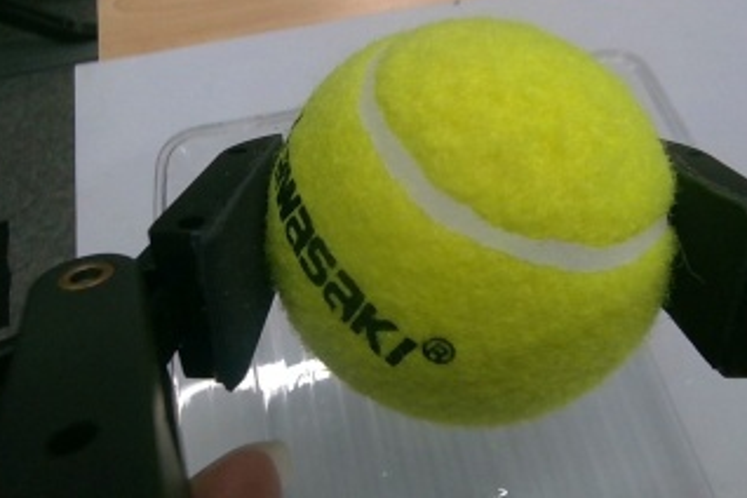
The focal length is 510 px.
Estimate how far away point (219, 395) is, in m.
0.183
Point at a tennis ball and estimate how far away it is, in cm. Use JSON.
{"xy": [470, 238], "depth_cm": 7.0}
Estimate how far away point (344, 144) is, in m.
0.077
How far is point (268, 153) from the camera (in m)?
0.098
